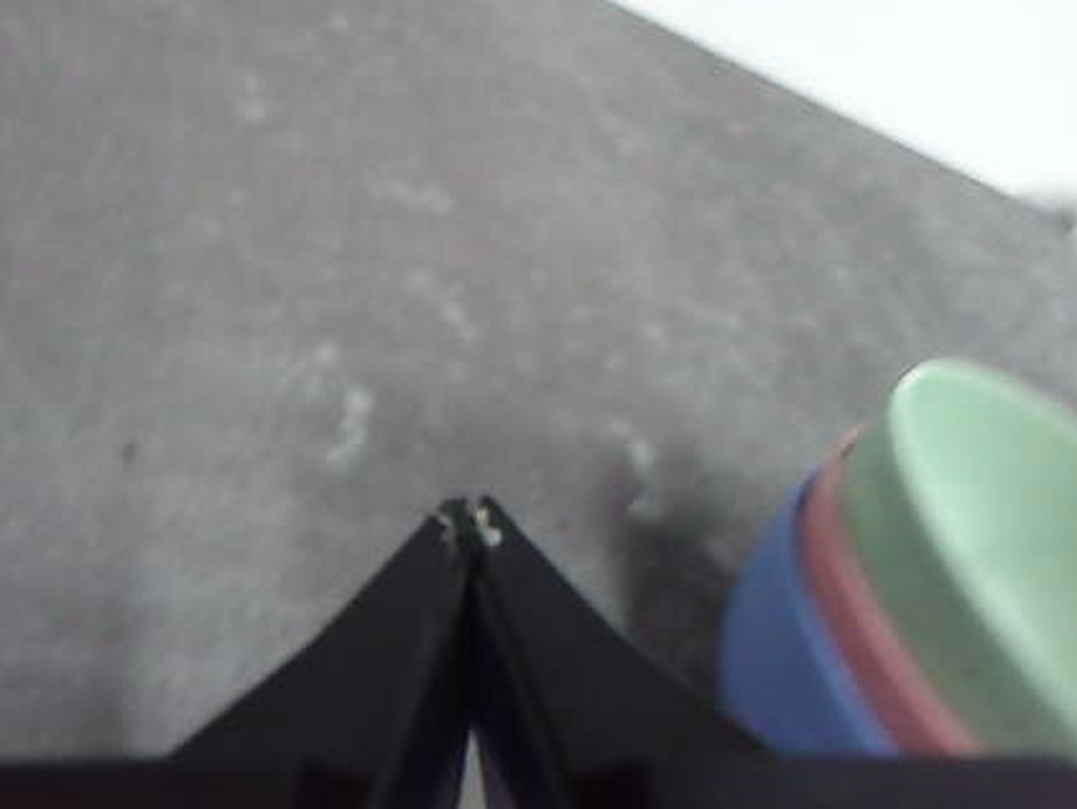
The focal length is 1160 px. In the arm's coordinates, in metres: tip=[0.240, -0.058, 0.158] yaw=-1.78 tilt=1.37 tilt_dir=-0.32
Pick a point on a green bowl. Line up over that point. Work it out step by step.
Green bowl: pixel (1052, 593)
Spot straight below the gripper: below the image
Error right in the image ≈ 0.252 m
Error up in the image ≈ 0.161 m
Image right, in the arm's axes = (cos(yaw), sin(yaw)) = (cos(-1.78), sin(-1.78)) = (-0.208, -0.978)
Image up, in the arm's axes = (-sin(yaw), cos(yaw)) = (0.978, -0.208)
Move = error right × image right + error up × image up = 0.252 × (-0.208, -0.978) + 0.161 × (0.978, -0.208) = (0.105, -0.280) m
New position = tip + move = (0.240, -0.058) + (0.105, -0.280) = (0.345, -0.338) m
Length of the move = √(0.105² + (-0.280)²) = 0.299 m
Lined up to begin with (within 0.02 m)? 0.299 ≥ 0.02, so no
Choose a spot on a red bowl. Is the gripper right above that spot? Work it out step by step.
Red bowl: pixel (899, 695)
Spot straight below the gripper: below the image
Error right in the image ≈ 0.142 m
Error up in the image ≈ 0.071 m
Image right, in the arm's axes = (cos(yaw), sin(yaw)) = (cos(-1.78), sin(-1.78)) = (-0.208, -0.978)
Image up, in the arm's axes = (-sin(yaw), cos(yaw)) = (0.978, -0.208)
Move = error right × image right + error up × image up = 0.142 × (-0.208, -0.978) + 0.071 × (0.978, -0.208) = (0.040, -0.154) m
New position = tip + move = (0.240, -0.058) + (0.040, -0.154) = (0.280, -0.212) m
Length of the move = √(0.040² + (-0.154)²) = 0.159 m
Lined up (within 0.02 m)? 0.159 ≥ 0.02, so no
